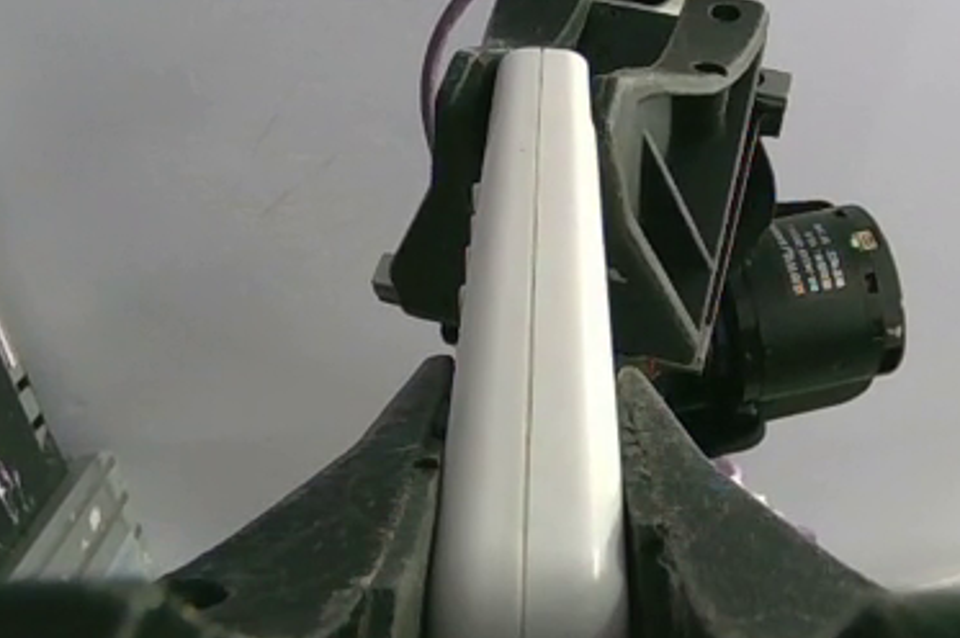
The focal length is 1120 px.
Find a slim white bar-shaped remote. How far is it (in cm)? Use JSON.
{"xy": [528, 600], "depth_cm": 8.6}
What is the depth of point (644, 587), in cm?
8.8
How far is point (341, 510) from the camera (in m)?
0.09
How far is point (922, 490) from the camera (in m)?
0.87
